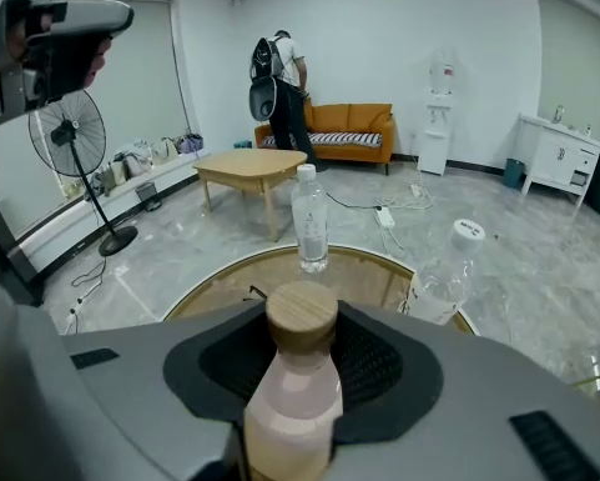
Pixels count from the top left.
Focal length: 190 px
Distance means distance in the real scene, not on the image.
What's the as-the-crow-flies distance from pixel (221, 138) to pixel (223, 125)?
20.8 cm.
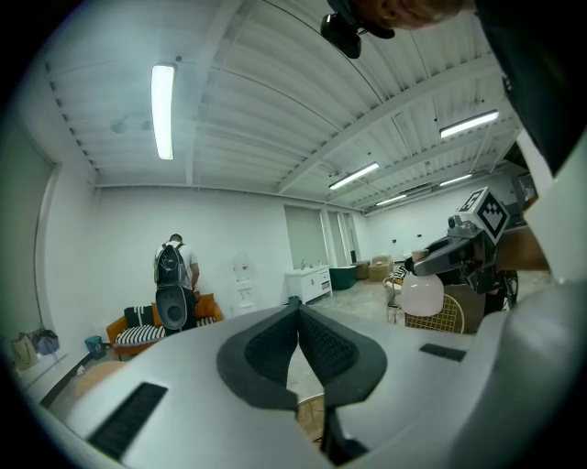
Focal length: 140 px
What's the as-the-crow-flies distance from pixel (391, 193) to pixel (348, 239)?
238.6 cm.
